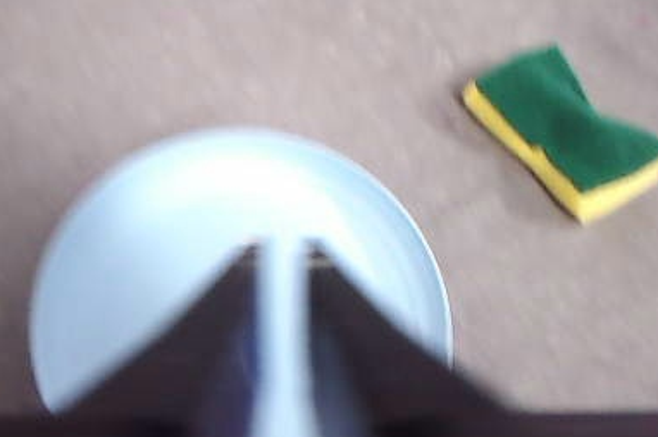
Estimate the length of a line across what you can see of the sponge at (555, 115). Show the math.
True size ≈ 10.7 cm
Edge pixels: (505, 64), (635, 195)
Size in pixels = √((635 − 505)² + (195 − 64)²) = 185 px
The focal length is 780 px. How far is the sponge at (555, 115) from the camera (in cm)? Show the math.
Distance = focal length × true size / size in pixels = 780 × 10.7 / 185 = 45.1 cm
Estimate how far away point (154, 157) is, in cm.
43.4
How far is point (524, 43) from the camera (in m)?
0.553
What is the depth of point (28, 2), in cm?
53.5
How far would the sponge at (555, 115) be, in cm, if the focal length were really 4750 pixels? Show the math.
Distance = focal length × true size / size in pixels = 4750 × 10.7 / 185 = 274.7 cm
